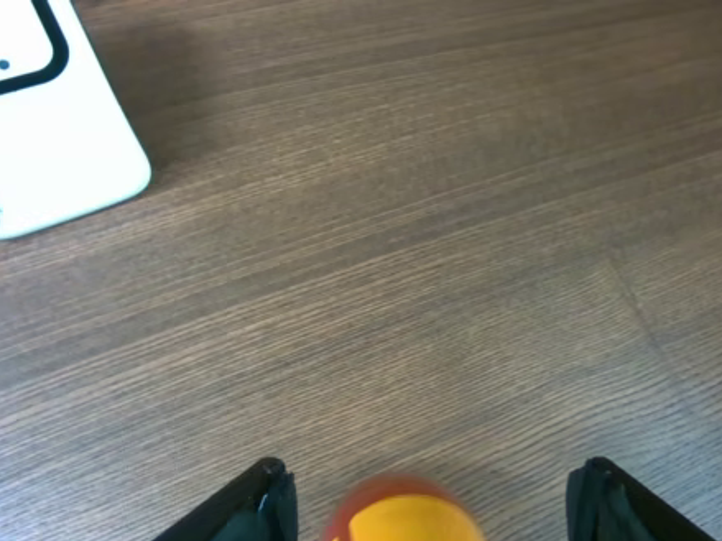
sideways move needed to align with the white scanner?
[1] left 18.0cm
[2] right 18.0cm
[1]

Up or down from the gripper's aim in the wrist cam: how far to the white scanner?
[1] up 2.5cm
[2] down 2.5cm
[1]

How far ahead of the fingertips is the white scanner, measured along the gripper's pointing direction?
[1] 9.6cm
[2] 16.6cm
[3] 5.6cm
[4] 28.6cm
[2]

